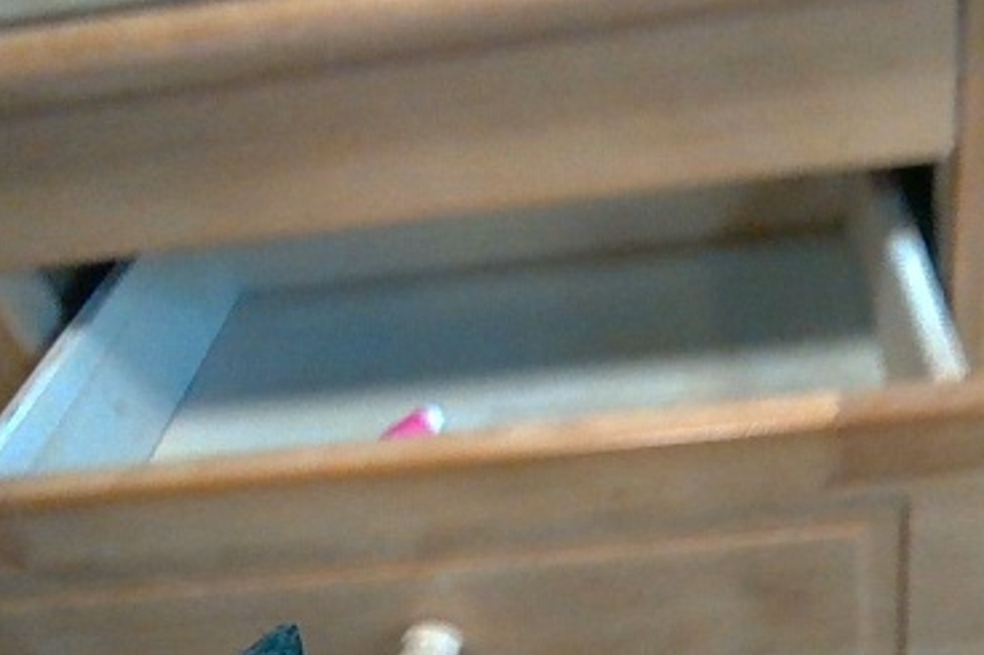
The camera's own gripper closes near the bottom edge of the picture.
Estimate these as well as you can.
Measured sideways from the fingers, the position of the drawer at 581,562 is 2.5 cm left.
The remaining forward travel before the fingers are even with the drawer at 581,562 is 17.7 cm.
